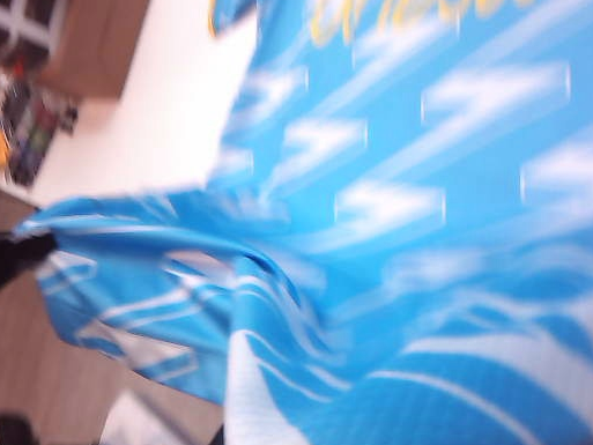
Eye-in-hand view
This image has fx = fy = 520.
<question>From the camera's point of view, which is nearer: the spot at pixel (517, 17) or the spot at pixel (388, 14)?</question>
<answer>The spot at pixel (517, 17).</answer>
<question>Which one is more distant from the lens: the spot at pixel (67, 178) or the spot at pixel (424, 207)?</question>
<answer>The spot at pixel (67, 178).</answer>
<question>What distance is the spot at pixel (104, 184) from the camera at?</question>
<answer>74.7 cm.</answer>
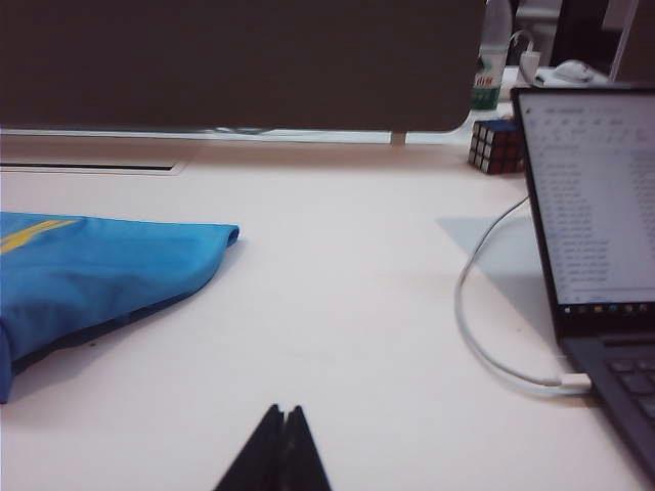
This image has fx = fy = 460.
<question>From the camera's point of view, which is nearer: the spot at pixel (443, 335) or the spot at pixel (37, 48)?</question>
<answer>The spot at pixel (443, 335).</answer>
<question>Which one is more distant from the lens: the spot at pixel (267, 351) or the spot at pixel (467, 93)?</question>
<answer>The spot at pixel (467, 93).</answer>
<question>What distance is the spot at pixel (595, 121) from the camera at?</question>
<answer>38.3 cm.</answer>
